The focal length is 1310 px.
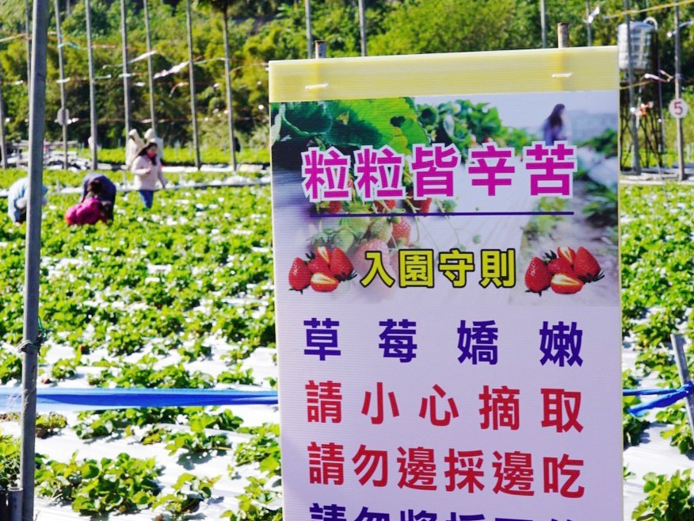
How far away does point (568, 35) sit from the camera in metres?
4.84

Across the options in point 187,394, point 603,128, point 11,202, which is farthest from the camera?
point 11,202

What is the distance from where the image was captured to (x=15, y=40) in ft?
248

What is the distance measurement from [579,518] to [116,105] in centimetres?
6271

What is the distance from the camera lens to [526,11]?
6594cm

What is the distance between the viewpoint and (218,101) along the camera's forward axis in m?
63.4

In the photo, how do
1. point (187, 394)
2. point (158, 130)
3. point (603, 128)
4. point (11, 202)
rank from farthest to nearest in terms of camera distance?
point (158, 130), point (11, 202), point (187, 394), point (603, 128)

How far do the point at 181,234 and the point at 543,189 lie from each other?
1516cm

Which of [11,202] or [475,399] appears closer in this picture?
[475,399]

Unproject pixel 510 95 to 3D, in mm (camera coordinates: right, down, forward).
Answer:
(562, -566, 4497)

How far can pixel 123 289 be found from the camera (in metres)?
14.3

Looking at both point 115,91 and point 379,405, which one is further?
point 115,91

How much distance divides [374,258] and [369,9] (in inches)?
2840

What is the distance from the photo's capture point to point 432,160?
15.0 feet

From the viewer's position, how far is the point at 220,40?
227 feet

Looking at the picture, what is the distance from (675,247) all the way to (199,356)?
8179 mm

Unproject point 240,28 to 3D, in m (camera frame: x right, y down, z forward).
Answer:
(-6.09, -13.21, 74.74)

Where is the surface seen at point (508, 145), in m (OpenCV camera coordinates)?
(0.56, -0.40, 4.51)

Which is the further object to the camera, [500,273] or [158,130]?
[158,130]

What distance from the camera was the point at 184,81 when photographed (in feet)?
214

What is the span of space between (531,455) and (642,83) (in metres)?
37.8

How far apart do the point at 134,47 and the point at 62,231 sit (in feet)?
160

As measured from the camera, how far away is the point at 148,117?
63.9m
